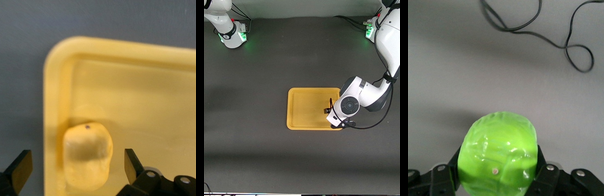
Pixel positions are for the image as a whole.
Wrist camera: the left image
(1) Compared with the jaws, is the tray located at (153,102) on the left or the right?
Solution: Right
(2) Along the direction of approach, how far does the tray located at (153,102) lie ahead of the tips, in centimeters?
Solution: 3.7 centimeters
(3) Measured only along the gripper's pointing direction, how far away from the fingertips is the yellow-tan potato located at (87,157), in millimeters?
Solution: 17 millimeters
